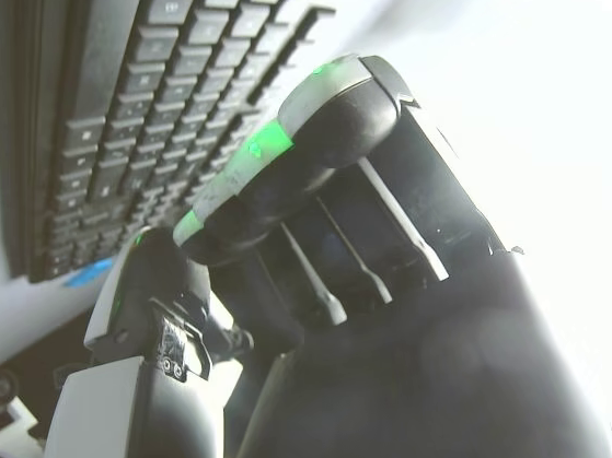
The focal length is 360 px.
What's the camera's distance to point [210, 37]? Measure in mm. Depth: 158 mm.
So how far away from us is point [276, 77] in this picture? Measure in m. The depth is 0.213 m.
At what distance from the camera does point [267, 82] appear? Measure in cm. About 21.5 cm.
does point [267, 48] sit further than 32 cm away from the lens No.
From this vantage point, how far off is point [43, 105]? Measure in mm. It's roughly 151 mm from the lens.
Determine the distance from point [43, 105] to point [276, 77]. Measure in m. About 0.111 m, straight-line.
